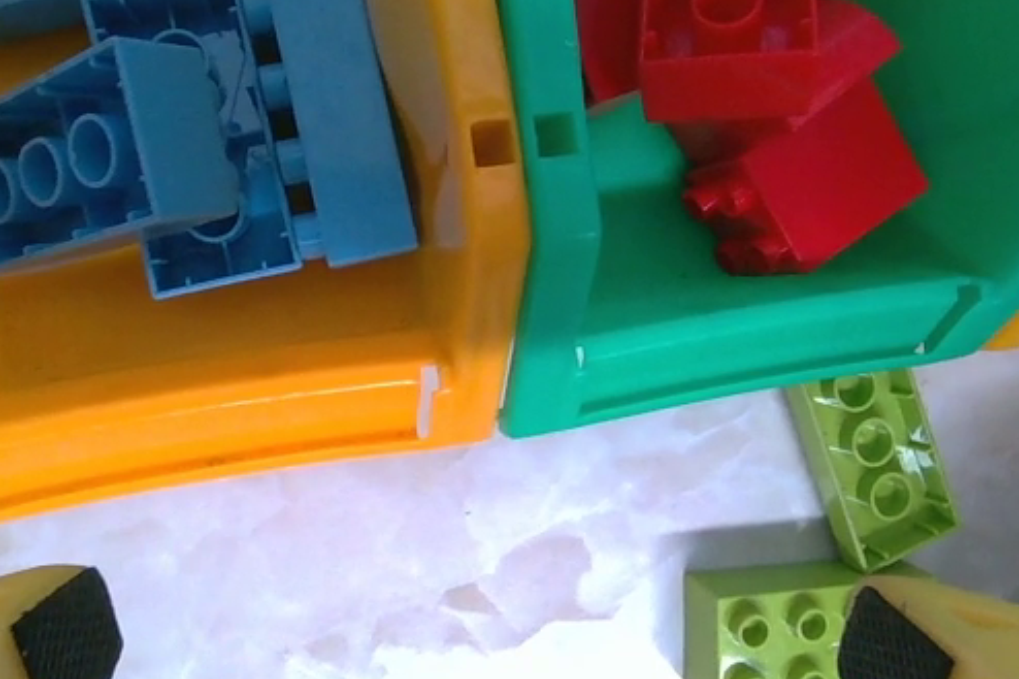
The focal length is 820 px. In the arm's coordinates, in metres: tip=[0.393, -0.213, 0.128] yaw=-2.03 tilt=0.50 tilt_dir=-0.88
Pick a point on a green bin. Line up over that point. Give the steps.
Green bin: at (733, 362)
Spot straight below the gripper: (376, 453)
Offset right in the picture: about 0.075 m
Offset up in the picture: about 0.025 m
Picture right, in the arm's axes = (cos(yaw), sin(yaw)) = (cos(-2.03), sin(-2.03)) = (-0.443, -0.896)
Picture up, in the arm's axes = (-sin(yaw), cos(yaw)) = (0.896, -0.443)
Move = offset right * picture right + offset up * picture up = 0.075 * (-0.443, -0.896) + 0.025 * (0.896, -0.443) = (-0.011, -0.078) m
New position = tip + move = (0.393, -0.213) + (-0.011, -0.078) = (0.382, -0.291) m
Distance to move = sqrt((-0.011)^2 + (-0.078)^2) = 0.079 m
Lined up already (within 0.02 m)? 0.079 >= 0.02, so no
